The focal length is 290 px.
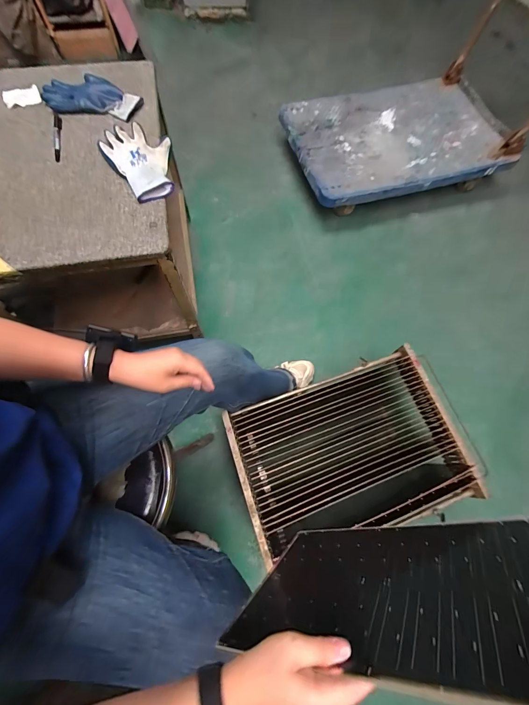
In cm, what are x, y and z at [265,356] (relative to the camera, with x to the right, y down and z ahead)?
(0.3, 1.6, 107.3)

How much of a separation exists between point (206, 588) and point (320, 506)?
0.986 feet

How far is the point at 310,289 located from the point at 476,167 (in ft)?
2.831

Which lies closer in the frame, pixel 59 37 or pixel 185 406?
pixel 185 406

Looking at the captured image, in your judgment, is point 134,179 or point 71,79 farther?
point 71,79

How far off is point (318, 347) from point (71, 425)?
0.774 metres

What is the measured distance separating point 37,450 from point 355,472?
617 mm

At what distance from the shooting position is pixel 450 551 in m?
0.380

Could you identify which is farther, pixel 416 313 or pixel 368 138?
pixel 368 138

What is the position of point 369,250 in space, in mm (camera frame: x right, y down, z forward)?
(435, -423, 1218)

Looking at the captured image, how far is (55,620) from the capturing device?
1.197 ft

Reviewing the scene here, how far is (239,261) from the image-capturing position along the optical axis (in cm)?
114.8

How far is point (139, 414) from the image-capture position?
49.1 centimetres

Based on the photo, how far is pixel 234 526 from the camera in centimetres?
85.8

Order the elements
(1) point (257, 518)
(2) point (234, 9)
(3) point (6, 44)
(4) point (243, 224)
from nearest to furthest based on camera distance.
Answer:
(1) point (257, 518) < (4) point (243, 224) < (3) point (6, 44) < (2) point (234, 9)

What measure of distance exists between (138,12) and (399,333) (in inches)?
83.04

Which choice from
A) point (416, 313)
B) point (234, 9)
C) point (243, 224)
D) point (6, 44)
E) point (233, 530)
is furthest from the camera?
point (234, 9)

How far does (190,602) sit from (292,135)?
60.05 inches

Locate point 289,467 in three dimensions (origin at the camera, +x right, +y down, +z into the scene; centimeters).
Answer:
(5.8, 27.1, 69.6)

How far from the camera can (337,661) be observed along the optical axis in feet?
0.939

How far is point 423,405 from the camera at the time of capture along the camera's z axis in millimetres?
765

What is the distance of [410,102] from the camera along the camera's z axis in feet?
4.450

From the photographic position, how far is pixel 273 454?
2.326 feet
